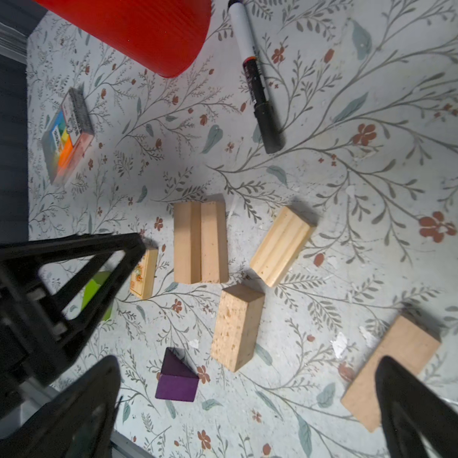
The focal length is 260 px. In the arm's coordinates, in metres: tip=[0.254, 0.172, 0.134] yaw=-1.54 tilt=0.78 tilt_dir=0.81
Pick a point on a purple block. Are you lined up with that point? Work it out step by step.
Purple block: pixel (178, 383)
Where the gripper would land if lowered vertically: (337, 301)
Gap right in the image: about -0.164 m
Gap up in the image: about -0.098 m
Image right, in the arm's axes = (cos(yaw), sin(yaw)) = (cos(-1.54), sin(-1.54)) = (0.031, -1.000)
Image up, in the arm's axes = (-sin(yaw), cos(yaw)) = (1.000, 0.031)
Move = gap right * image right + gap up * image up = -0.164 * (0.031, -1.000) + (-0.098) * (1.000, 0.031) = (-0.103, 0.161) m
New position = tip + move = (0.254, 0.172) + (-0.103, 0.161) = (0.151, 0.333) m
Distance to move = sqrt((-0.103)^2 + 0.161^2) = 0.191 m
Lined up (within 0.02 m)? 0.191 >= 0.02, so no
